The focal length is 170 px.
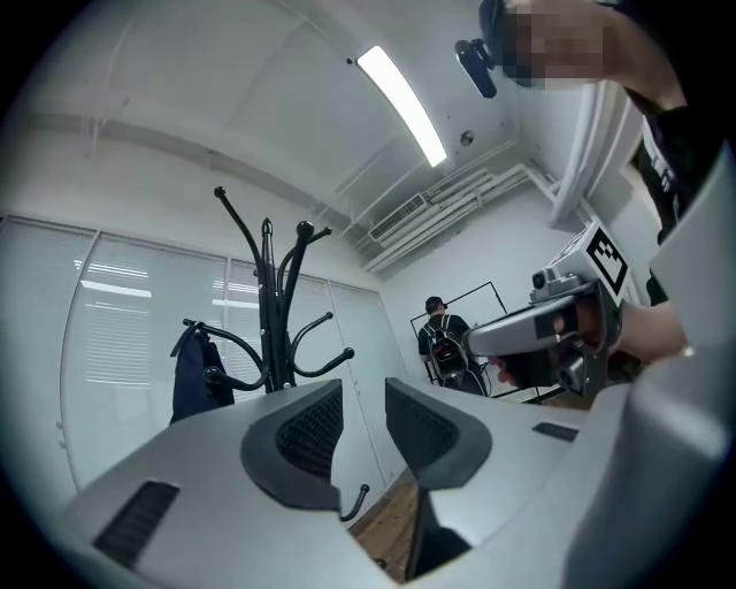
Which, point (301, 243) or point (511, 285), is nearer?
point (301, 243)

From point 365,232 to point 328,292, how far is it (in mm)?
1520

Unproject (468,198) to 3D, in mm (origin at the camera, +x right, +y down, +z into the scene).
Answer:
(1371, -1296, 1972)

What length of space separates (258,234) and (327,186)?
1087 mm

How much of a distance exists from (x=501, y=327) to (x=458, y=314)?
7.721 ft

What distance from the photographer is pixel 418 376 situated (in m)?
2.284

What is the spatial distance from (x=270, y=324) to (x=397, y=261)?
9.679 feet

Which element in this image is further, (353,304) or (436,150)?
(353,304)

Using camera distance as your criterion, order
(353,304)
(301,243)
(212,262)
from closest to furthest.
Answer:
(301,243)
(212,262)
(353,304)

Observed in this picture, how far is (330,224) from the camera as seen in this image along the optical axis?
103.66 inches

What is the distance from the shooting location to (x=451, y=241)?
2522 mm

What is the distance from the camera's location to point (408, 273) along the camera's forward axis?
2.862 m

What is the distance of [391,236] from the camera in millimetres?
2468

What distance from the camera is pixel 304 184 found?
6.024 ft

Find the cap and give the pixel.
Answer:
(190, 374)

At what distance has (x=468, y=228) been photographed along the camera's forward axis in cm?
237.2

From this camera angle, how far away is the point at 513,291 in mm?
1796

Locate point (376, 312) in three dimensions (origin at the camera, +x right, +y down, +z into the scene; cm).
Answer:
(14.5, 26.6, 255.2)
